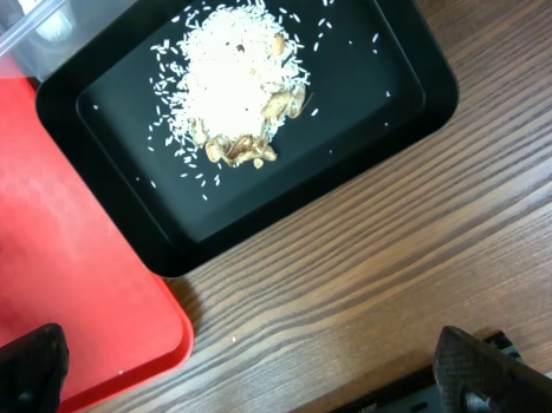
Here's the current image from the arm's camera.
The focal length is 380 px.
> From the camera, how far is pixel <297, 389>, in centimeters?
Roughly 38.5 centimeters from the viewpoint.
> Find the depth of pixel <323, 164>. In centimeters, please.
Depth: 31.6 centimeters.
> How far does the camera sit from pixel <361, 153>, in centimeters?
Its depth is about 31.0 centimeters.
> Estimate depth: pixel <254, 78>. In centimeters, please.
It's 29.3 centimeters away.
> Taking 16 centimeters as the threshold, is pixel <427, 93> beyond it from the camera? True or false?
True.
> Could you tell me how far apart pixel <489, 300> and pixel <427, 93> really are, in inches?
Approximately 7.4 inches.
